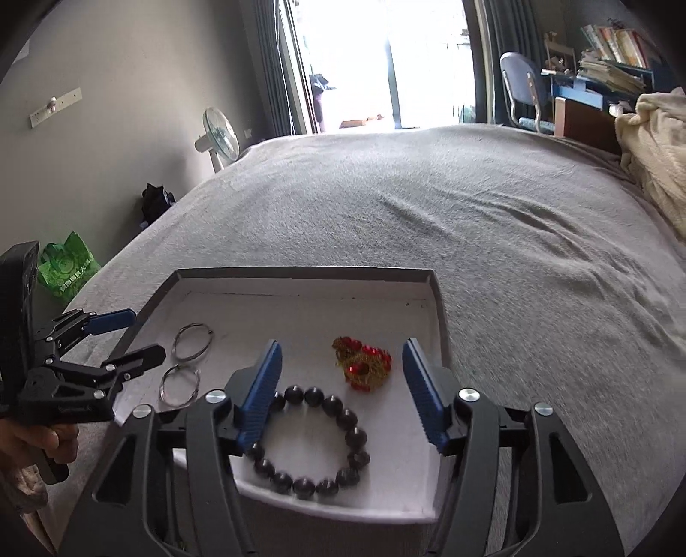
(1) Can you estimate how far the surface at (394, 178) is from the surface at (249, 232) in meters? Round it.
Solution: 0.3 metres.
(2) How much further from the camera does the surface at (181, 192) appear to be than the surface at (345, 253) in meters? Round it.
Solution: 1.2 metres.
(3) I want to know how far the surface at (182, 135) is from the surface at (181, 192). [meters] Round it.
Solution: 0.4 metres.
